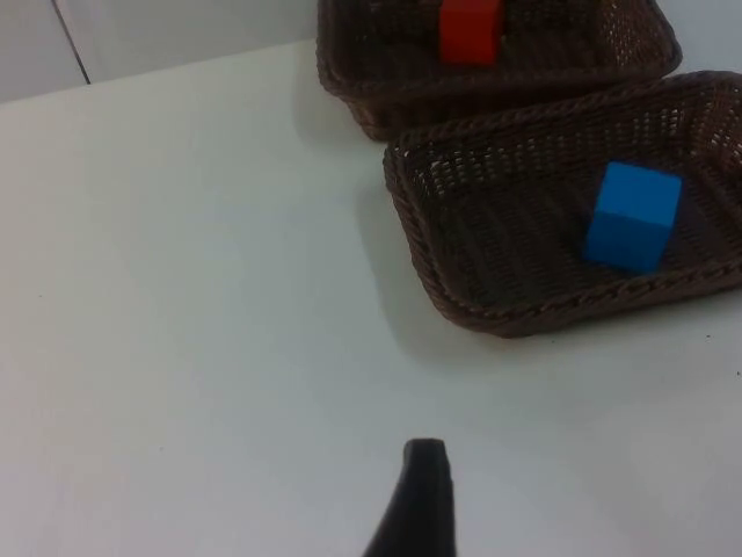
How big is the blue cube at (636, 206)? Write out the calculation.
True size ≈ 6.8 cm
Edges: (621, 267), (646, 169)
Size in the image = √((646 − 621)² + (267 − 169)²) = 101 px
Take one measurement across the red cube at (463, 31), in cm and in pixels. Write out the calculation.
True size ≈ 5.7 cm
Edges: (439, 31), (502, 31)
Size in the image = 502 − 439 = 63 px
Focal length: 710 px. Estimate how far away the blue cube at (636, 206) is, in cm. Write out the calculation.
Depth = focal length × true size / size in the image = 710 × 6.8 / 101 = 47.8 cm
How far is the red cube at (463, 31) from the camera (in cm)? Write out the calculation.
Depth = focal length × true size / size in the image = 710 × 5.7 / 63 = 64.2 cm
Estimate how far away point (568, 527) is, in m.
0.40
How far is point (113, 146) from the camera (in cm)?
64.7
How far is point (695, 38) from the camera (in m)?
0.70
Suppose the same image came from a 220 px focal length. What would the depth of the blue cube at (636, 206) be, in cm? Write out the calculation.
Depth = focal length × true size / size in the image = 220 × 6.8 / 101 = 14.8 cm
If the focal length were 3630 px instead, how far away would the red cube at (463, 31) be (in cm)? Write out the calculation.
Depth = focal length × true size / size in the image = 3630 × 5.7 / 63 = 328.4 cm
